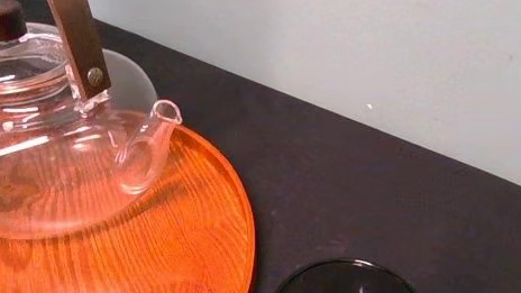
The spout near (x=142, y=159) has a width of 2.4 centimeters.
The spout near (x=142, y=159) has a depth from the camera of 25.7 centimeters.
